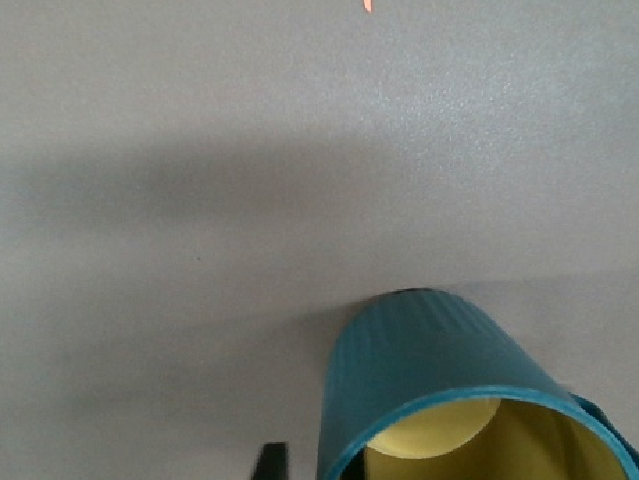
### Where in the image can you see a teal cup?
(438, 359)

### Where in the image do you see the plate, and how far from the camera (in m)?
Not in frame.

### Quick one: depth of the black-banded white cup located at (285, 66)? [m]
Black-banded white cup not found.

